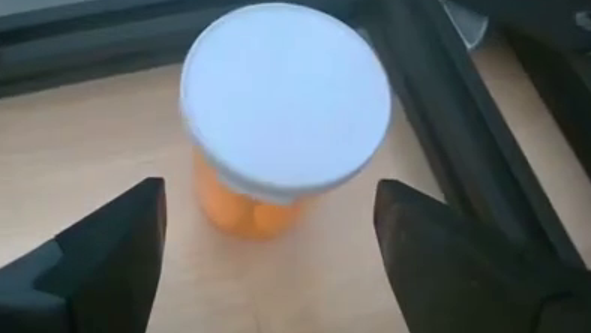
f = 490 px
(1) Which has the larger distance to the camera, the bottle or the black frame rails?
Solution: The black frame rails.
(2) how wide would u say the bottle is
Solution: 4.4 cm.
